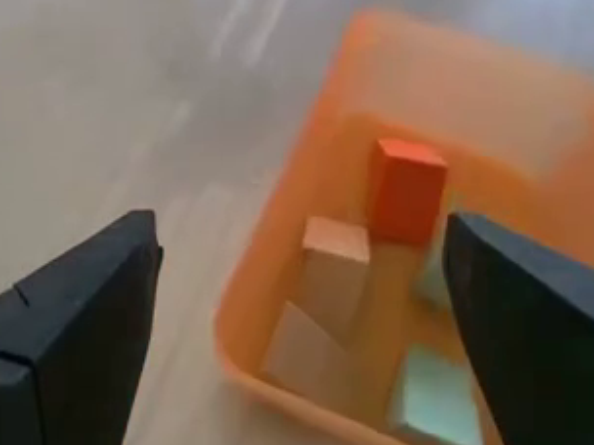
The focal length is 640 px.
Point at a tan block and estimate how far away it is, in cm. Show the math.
Position in the image: (331, 278)
Edge pixels: (301, 273), (364, 285)
Size in the image = sqrt((364 - 301)^2 + (285 - 273)^2) = 64 px
Real size ≈ 2.7 cm
Distance = focal length * real size / size in the image = 640 * 2.7 / 64 = 27.0 cm
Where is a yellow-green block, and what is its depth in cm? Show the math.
Position in the image: (430, 404)
Edge pixels: (397, 386), (477, 411)
Size in the image = sqrt((477 - 397)^2 + (411 - 386)^2) = 84 px
Real size ≈ 3.1 cm
Distance = focal length * real size / size in the image = 640 * 3.1 / 84 = 23.6 cm
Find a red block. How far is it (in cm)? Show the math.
Position in the image: (409, 166)
Edge pixels: (370, 186), (441, 199)
Size in the image = sqrt((441 - 370)^2 + (199 - 186)^2) = 72 px
Real size ≈ 3.4 cm
Distance = focal length * real size / size in the image = 640 * 3.4 / 72 = 30.2 cm
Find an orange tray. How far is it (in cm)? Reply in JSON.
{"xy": [522, 121], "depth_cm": 31.8}
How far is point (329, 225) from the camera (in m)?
0.30
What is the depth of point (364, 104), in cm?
34.5
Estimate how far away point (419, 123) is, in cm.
34.1
